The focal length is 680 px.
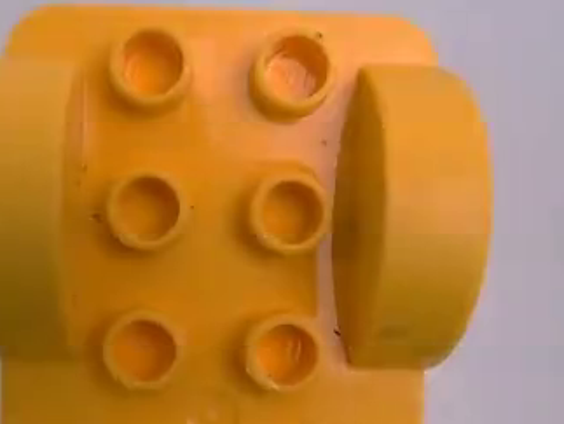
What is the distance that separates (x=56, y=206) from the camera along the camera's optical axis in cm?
6.8

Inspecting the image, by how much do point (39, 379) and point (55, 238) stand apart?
0.069 ft

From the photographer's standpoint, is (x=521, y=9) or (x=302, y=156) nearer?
(x=302, y=156)

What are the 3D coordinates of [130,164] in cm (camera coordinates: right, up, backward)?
(-1.8, 0.6, -8.1)

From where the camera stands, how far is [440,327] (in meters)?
0.080

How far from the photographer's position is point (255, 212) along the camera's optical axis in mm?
80

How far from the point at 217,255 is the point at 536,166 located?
263 millimetres

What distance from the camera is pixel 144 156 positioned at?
0.267 ft

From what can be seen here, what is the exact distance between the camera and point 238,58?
0.278ft

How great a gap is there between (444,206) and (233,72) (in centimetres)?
3.0

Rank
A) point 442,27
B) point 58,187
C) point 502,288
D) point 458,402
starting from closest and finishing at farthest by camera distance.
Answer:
point 58,187, point 458,402, point 502,288, point 442,27

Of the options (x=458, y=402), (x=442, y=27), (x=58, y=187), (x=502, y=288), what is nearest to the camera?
(x=58, y=187)

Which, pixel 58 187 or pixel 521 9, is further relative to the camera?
pixel 521 9

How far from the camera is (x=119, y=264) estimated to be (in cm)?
8.0

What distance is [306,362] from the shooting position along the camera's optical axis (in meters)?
0.081

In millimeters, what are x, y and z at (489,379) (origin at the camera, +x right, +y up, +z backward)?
(82, -67, -275)

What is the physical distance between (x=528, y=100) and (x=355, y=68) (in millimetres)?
261

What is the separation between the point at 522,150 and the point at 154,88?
0.263 metres

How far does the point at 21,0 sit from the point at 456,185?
0.805 feet

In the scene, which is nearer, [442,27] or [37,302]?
[37,302]

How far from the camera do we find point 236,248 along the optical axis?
83 mm

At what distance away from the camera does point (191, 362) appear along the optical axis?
0.080 meters

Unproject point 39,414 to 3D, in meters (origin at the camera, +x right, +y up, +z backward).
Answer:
(-0.029, -0.024, -0.078)
